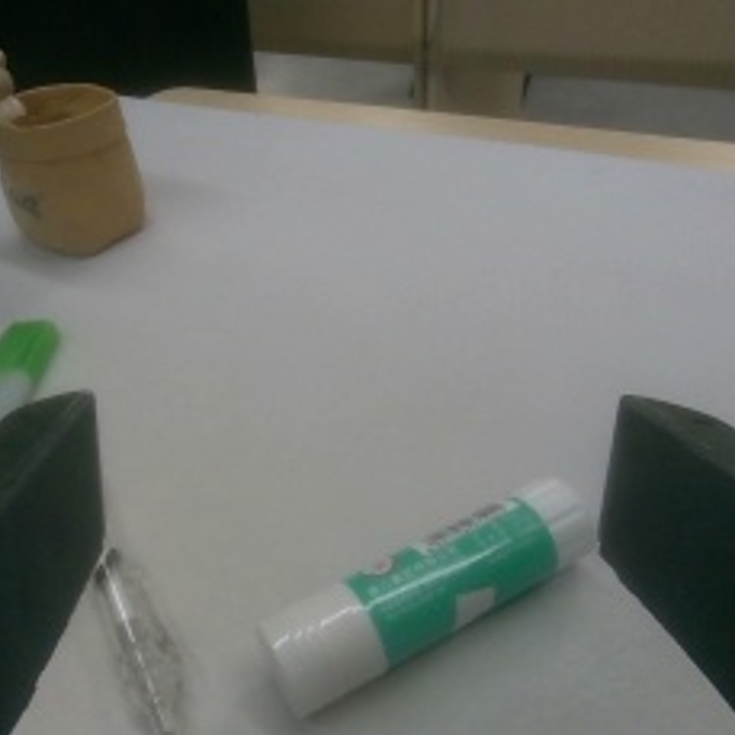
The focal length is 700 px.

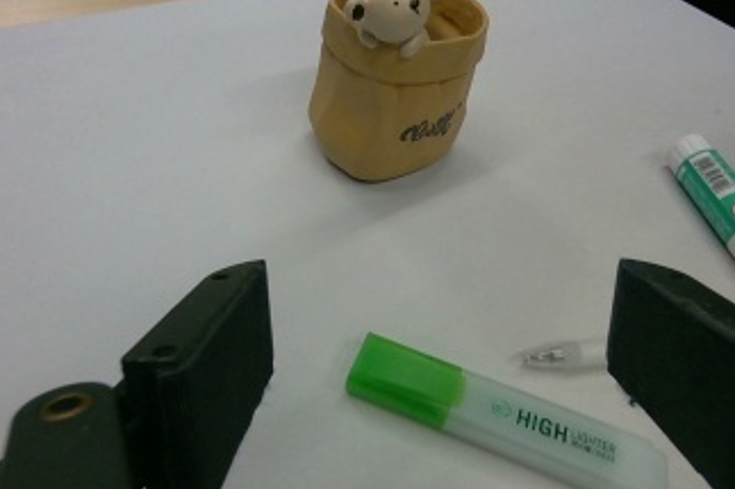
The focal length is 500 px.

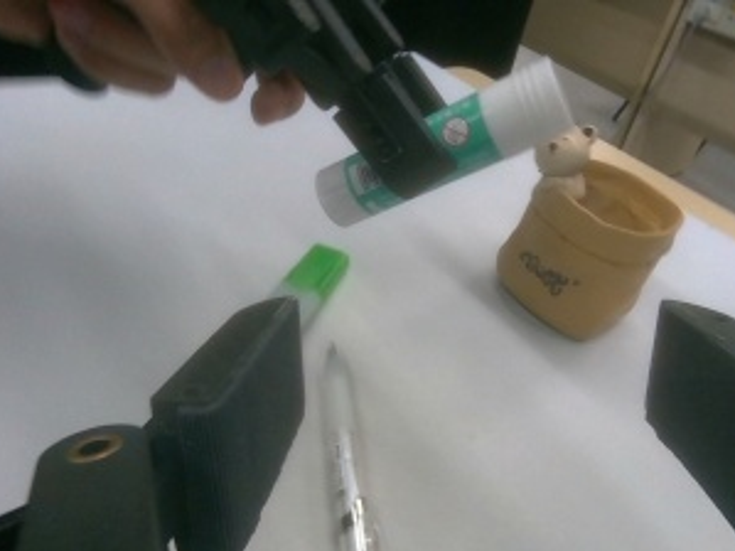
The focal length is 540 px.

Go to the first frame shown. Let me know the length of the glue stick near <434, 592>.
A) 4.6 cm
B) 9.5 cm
B) 9.5 cm
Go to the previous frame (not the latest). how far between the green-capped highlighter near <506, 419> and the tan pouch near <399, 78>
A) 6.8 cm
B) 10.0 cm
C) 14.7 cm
C) 14.7 cm
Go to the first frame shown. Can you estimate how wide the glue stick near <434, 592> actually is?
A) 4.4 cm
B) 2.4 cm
B) 2.4 cm
